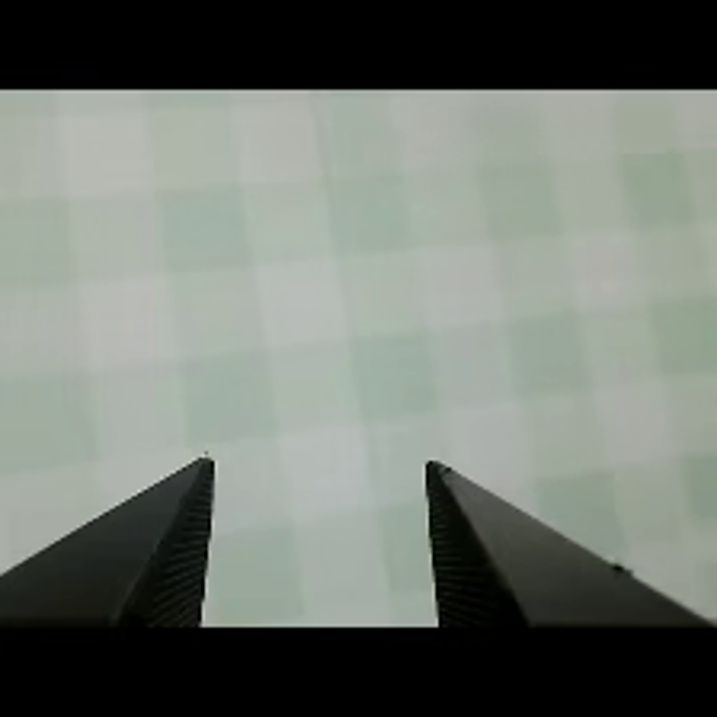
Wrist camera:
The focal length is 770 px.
How far does the camera sit from the spot at (88,465) (cm)? Tell me briefly.
Approximately 32.5cm.
Depth reading at the spot at (100,286) (cm)? Answer in a sentence.
That's 33.6cm.
Quick one: depth of the spot at (648,299) (cm)? Tell me briefly.
About 38.9cm from the camera.
How far off is the spot at (299,504) from whoever took this picture (cm)? Tell me briefly.
Looks like 33.9cm.
In this picture, how far from the camera is the spot at (513,123) (cm)? Answer in a sentence.
I'd estimate 38.6cm.
How far does the camera sit from the spot at (385,331) (cm)? Answer in a sentence.
That's 35.9cm.
So how far away from us is the spot at (683,449) in this picture (cm)? Tell me briefly.
38.0cm from the camera.
Find the distance between the spot at (648,299) and the spot at (683,449). [cm] Tell me briefly.
7.7cm
